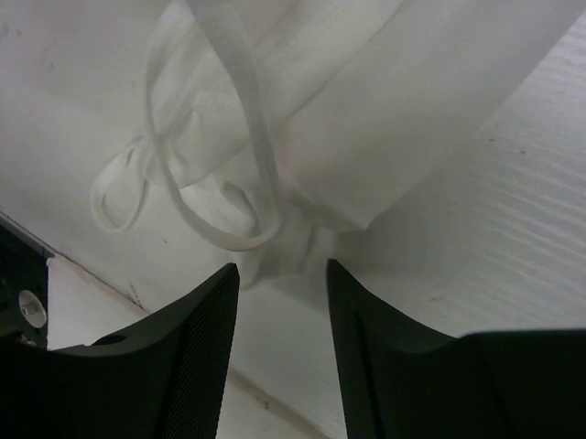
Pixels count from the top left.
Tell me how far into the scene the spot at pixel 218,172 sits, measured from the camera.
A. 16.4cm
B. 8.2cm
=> A
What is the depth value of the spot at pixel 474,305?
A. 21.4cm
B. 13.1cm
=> B
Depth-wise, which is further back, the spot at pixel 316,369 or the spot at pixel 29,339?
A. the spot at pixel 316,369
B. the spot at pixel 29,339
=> B
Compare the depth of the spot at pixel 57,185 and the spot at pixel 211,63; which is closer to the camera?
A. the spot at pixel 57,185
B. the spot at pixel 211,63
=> B
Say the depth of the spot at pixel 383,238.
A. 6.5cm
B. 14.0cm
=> B
